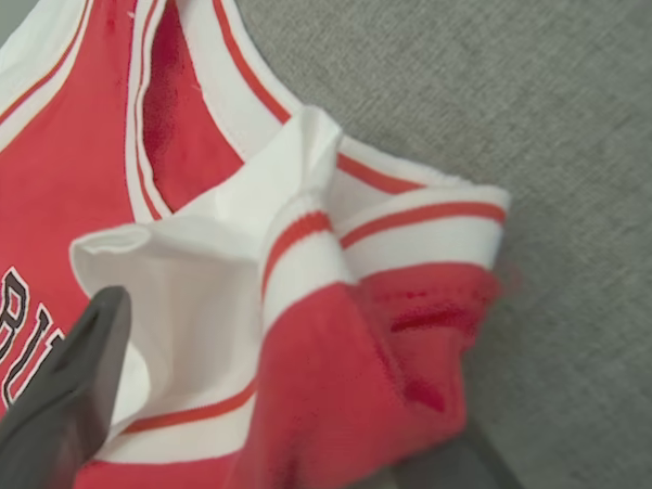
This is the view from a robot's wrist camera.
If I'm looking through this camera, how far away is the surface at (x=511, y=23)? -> 11.7 centimeters, roughly.
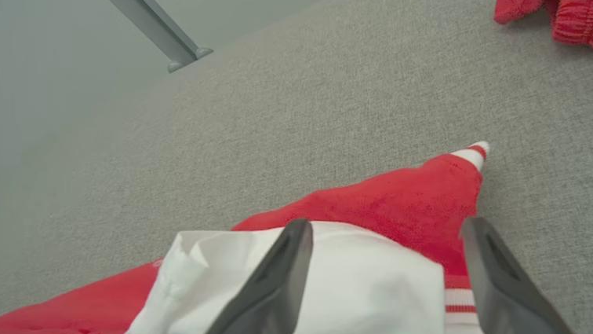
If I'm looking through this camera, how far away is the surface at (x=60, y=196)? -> 41.8 centimeters, roughly.
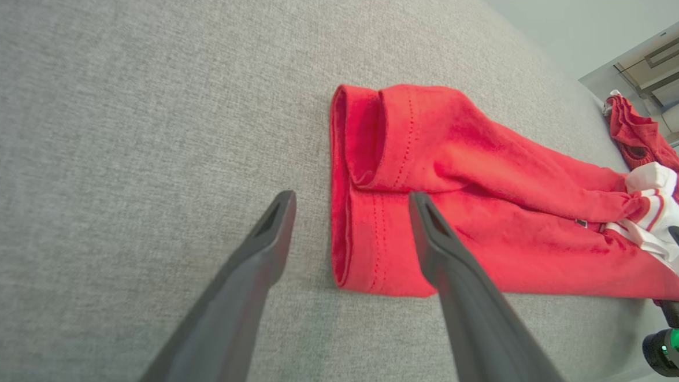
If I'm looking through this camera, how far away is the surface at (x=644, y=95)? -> 266.1 centimeters, roughly.
